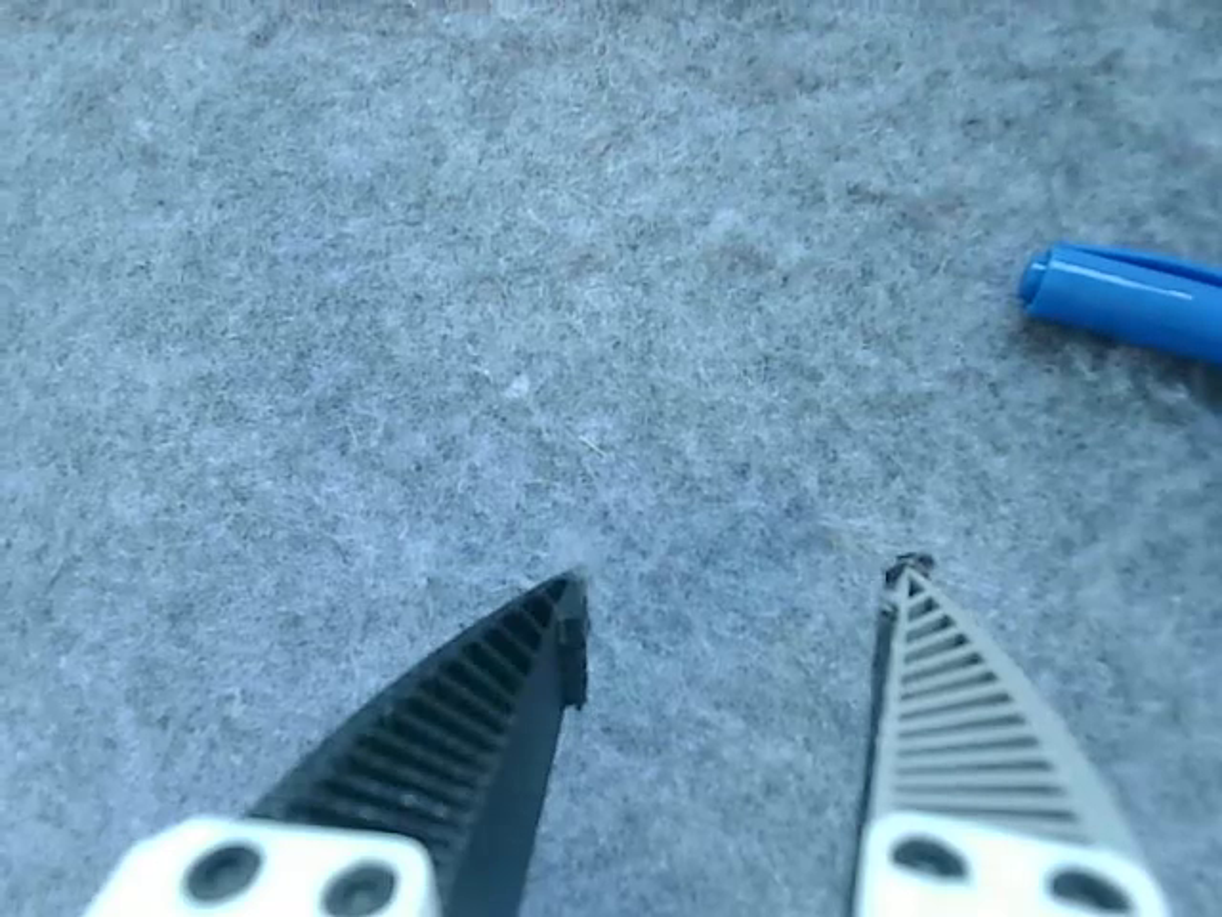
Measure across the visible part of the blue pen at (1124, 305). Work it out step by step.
Physical span ≈ 1.4 cm
Edge pixels: (1116, 339), (1138, 252)
Span in pixels = √((1138 − 1116)² + (339 − 252)²) = 90 px
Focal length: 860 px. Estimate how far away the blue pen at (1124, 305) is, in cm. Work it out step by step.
Depth = focal length × physical span ÷ span in pixels = 860 × 1.4 ÷ 90 = 13.4 cm
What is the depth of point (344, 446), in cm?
17.6
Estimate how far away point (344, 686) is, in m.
0.167
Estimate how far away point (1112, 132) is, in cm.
15.0
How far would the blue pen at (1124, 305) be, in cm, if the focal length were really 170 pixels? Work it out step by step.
Depth = focal length × physical span ÷ span in pixels = 170 × 1.4 ÷ 90 = 2.6 cm
